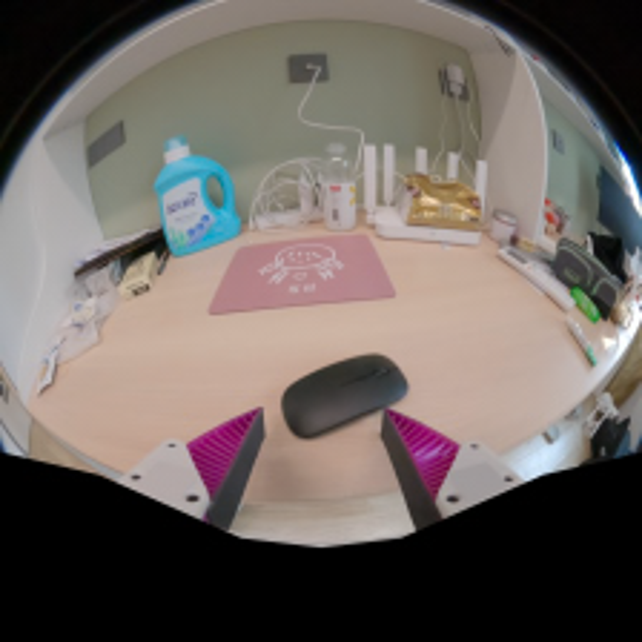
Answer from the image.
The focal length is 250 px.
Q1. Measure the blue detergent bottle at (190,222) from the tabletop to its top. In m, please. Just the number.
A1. 0.251

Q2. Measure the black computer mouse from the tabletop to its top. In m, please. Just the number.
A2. 0.022

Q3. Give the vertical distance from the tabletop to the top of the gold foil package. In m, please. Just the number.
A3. 0.114

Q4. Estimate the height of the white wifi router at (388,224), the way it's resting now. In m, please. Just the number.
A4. 0.034

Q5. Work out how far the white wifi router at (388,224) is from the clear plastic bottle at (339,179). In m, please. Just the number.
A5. 0.126

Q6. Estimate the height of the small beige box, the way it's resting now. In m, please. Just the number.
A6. 0.033

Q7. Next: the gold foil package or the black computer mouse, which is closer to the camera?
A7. black computer mouse

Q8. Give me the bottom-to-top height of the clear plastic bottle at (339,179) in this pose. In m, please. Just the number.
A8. 0.167

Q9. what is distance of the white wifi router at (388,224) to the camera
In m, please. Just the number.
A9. 0.432

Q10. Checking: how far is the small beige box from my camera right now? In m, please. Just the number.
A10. 0.398

